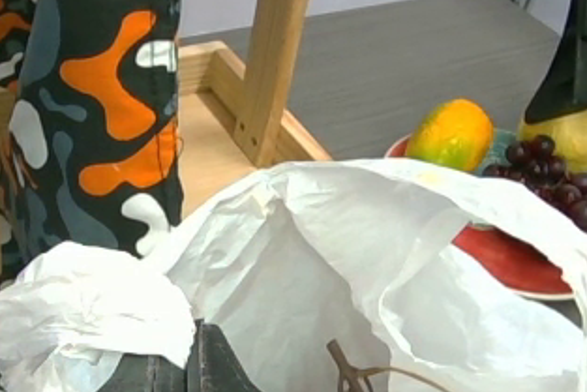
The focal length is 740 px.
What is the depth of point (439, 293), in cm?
34.6
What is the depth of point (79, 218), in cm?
31.2
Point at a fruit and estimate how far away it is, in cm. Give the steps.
Position in the image: (452, 137)
Endpoints: (420, 123), (489, 142)
Size in the image = sqrt((489 - 420)^2 + (142 - 123)^2) = 72 px
Actual size ≈ 6.1 cm
Distance = focal length * actual size / size in the image = 740 * 6.1 / 72 = 62.7 cm
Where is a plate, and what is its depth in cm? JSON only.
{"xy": [511, 259], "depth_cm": 59.8}
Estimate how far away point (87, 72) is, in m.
0.27
